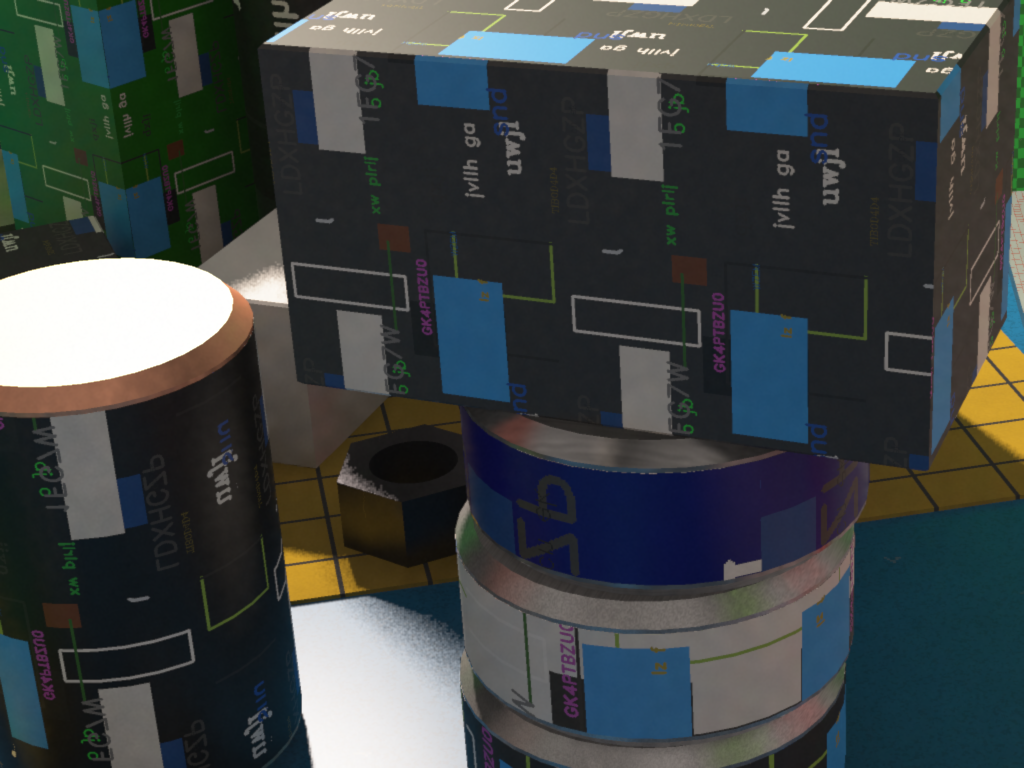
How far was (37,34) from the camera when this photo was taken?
0.716m

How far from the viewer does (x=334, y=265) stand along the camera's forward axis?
425 millimetres

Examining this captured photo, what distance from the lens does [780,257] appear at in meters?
0.385

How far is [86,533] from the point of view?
448 millimetres

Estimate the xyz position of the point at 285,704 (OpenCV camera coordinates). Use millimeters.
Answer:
(-52, 74, 498)

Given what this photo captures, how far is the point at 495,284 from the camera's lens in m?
0.412

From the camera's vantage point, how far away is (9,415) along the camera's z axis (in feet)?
1.434

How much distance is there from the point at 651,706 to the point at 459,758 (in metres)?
0.083

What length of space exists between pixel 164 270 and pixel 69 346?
41 millimetres

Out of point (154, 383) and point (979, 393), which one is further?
point (979, 393)

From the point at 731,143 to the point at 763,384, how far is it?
47mm

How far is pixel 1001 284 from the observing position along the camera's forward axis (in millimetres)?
437

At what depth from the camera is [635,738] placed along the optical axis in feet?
1.427

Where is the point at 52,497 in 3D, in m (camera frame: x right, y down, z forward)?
(-0.095, 0.023, 0.444)

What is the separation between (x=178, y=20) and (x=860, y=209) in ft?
1.275

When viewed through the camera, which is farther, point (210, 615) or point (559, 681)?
point (210, 615)

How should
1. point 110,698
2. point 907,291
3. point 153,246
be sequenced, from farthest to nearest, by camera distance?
point 153,246 → point 110,698 → point 907,291
